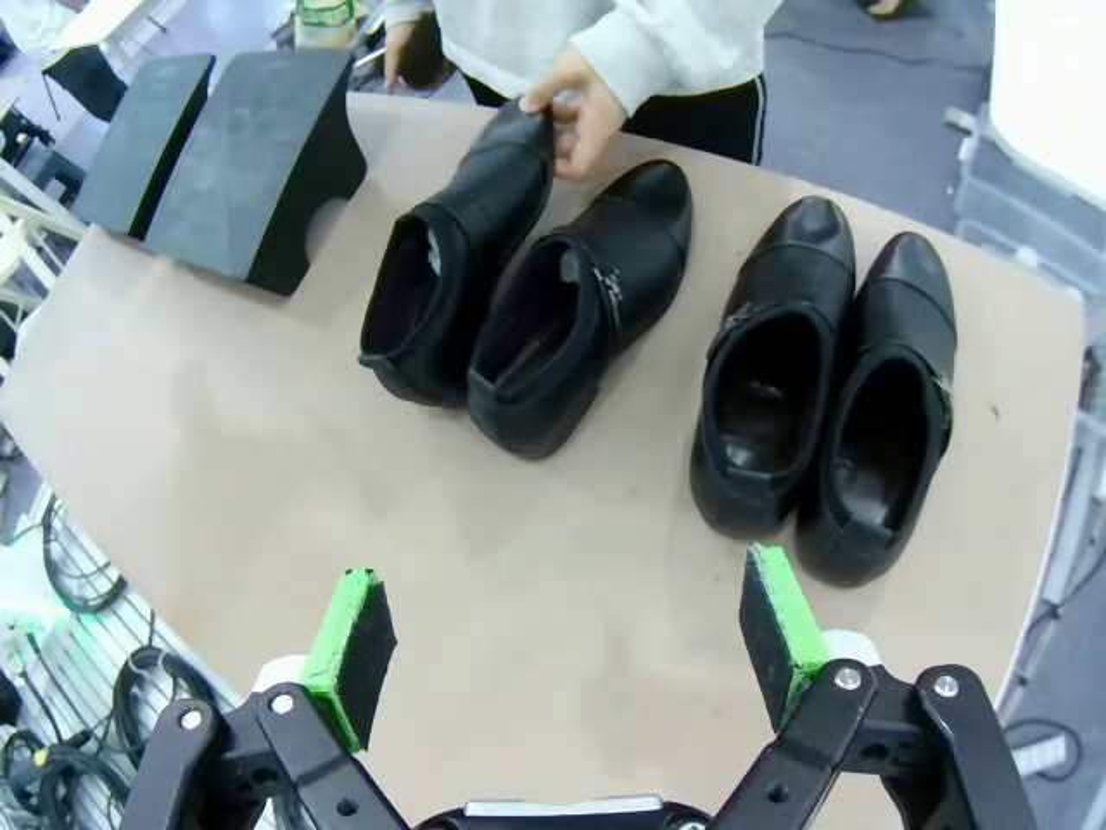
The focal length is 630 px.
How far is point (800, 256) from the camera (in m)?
0.407
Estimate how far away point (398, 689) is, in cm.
41.6
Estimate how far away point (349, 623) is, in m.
0.110
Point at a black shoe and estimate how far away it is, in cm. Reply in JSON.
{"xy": [597, 280], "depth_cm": 39.8}
